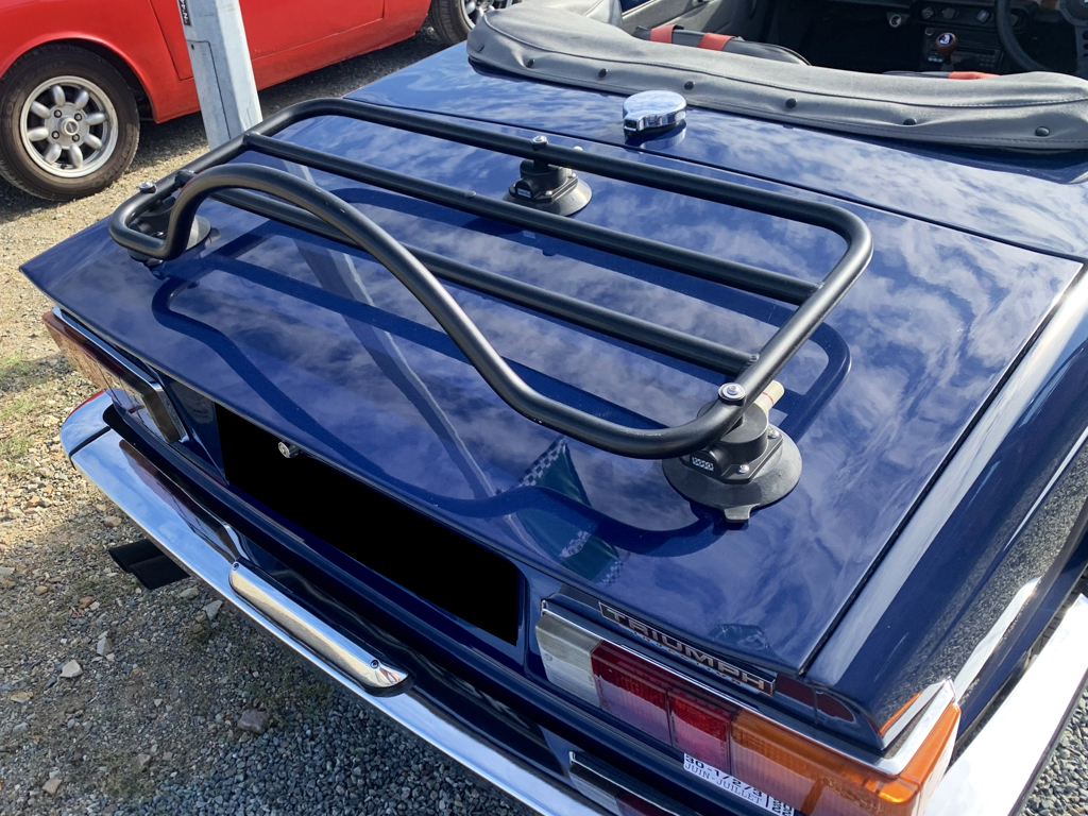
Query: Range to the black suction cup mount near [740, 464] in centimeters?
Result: ~115.2 centimetres.
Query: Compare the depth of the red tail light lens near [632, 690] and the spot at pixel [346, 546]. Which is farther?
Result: The spot at pixel [346, 546].
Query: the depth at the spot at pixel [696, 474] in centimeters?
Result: ~117.0 centimetres.
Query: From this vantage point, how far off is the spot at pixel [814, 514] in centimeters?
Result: ~114.3 centimetres.
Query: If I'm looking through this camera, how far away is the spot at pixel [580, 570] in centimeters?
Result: ~113.3 centimetres.
